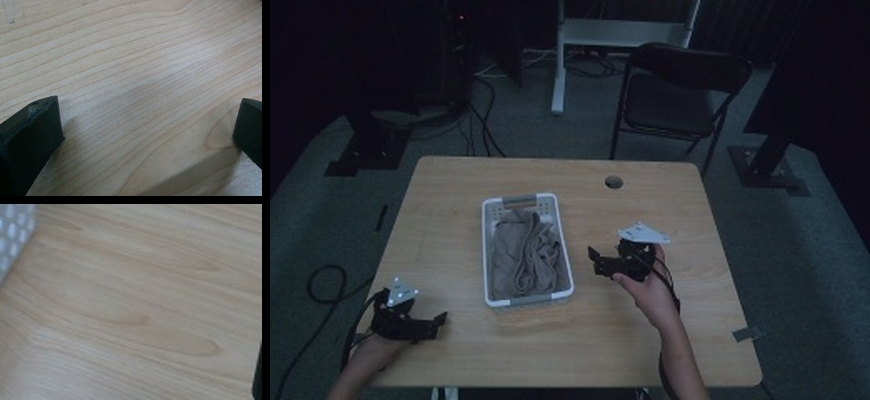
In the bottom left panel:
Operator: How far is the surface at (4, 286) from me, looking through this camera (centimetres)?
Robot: 25.3
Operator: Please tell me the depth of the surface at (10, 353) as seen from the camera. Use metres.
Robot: 0.219
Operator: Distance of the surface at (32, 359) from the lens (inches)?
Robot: 8.6
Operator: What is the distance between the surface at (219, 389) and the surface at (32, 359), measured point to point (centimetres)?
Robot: 9.8
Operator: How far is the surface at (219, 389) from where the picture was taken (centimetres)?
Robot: 21.9
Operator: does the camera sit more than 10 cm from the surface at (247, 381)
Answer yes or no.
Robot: Yes.
